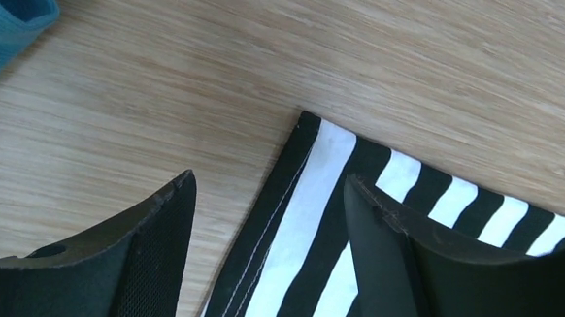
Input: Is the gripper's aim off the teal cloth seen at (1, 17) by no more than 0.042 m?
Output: no
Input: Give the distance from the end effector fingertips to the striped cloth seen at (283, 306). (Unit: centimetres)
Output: 8.2 cm
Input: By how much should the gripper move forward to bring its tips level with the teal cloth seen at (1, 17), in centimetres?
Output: 0.8 cm
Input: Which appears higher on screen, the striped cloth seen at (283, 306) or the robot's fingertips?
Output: the robot's fingertips
